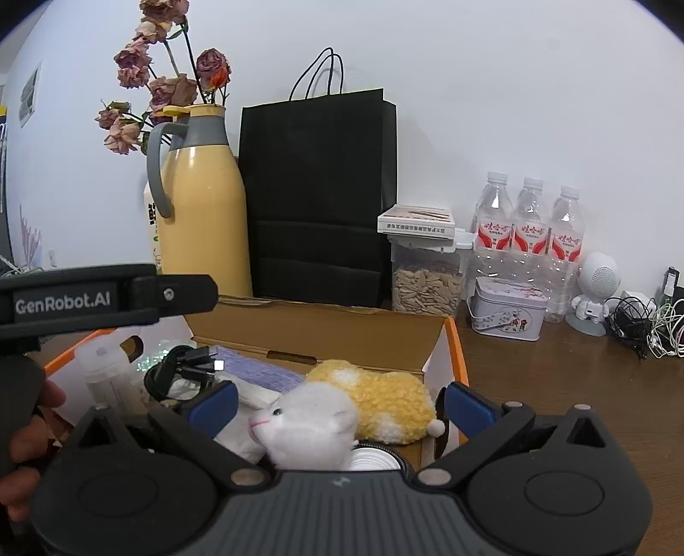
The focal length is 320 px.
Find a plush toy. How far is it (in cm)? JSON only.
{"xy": [395, 404], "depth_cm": 21.1}
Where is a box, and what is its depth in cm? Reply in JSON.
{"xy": [290, 335], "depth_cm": 33.5}
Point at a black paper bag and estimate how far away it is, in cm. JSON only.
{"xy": [316, 161], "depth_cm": 43.0}
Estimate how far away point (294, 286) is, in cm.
51.0
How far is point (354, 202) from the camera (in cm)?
42.9
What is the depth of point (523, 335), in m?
0.39
